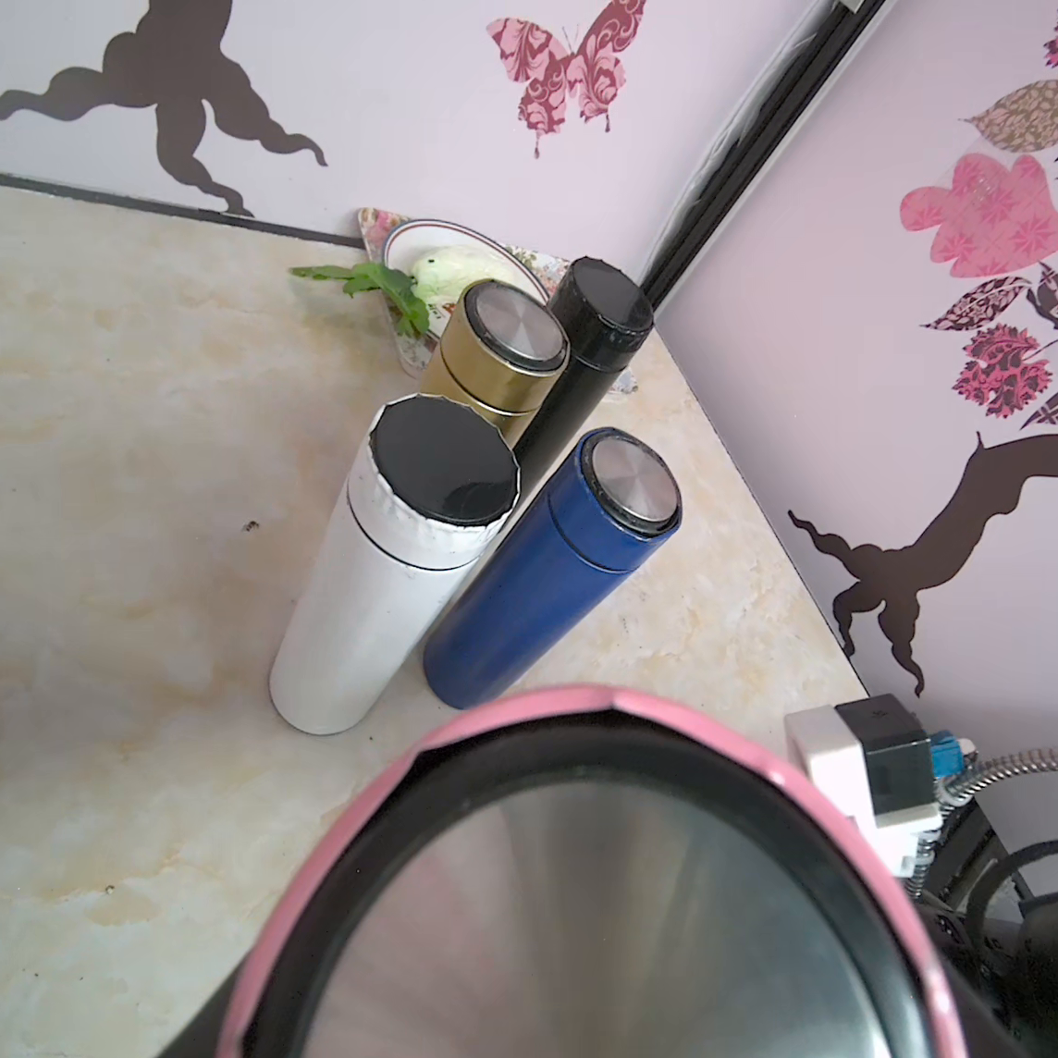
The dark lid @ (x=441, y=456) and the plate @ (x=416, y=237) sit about 50 centimetres from each other.
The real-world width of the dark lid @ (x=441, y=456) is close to 6 centimetres.
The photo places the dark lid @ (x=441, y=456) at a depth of 24 centimetres.
